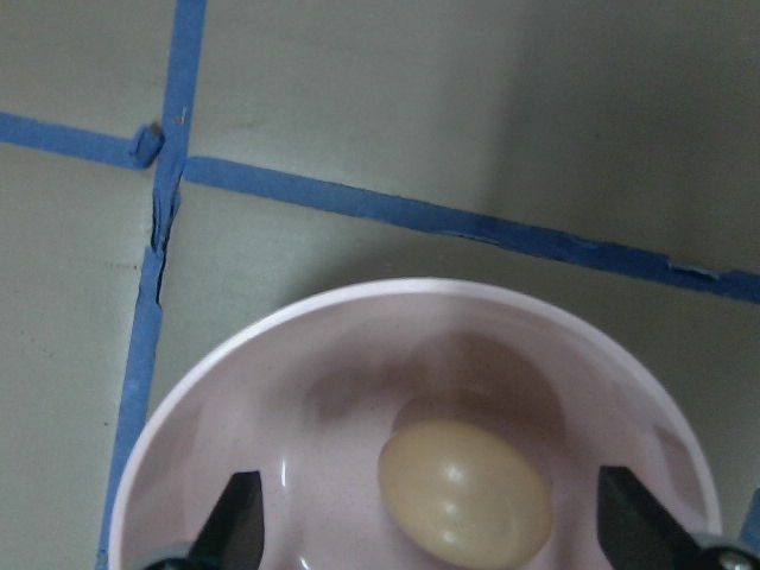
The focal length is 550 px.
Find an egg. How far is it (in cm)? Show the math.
Pixel: (464, 492)
Opposite edges: (388, 442), (541, 549)
Apparent span = sqrt((541 - 388)^2 + (549 - 442)^2) = 187 px
True span ≈ 5.8 cm
Distance = focal length * true span / apparent span = 550 * 5.8 / 187 = 17.1 cm
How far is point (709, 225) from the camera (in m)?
0.189
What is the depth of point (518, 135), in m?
0.185
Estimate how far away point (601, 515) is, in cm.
14.5
